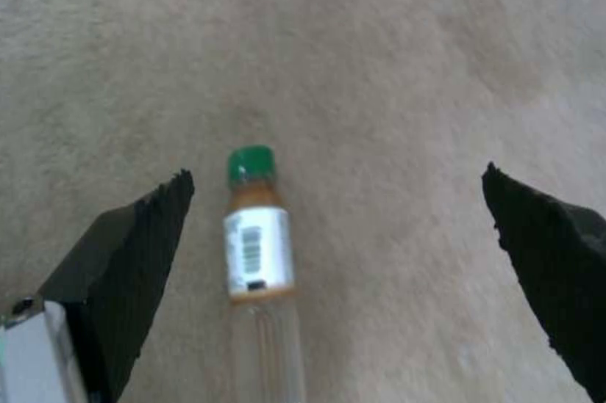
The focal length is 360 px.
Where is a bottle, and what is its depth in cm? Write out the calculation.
Position in the image: (270, 384)
Edges: (228, 285), (293, 279)
Apparent size = sqrt((293 - 228)^2 + (285 - 279)^2) = 65 px
Real size: about 4.8 cm
Distance from the camera = focal length * real size / apparent size = 360 * 4.8 / 65 = 26.6 cm
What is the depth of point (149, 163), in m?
0.308
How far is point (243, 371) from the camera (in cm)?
26.5
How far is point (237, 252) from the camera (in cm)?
26.4
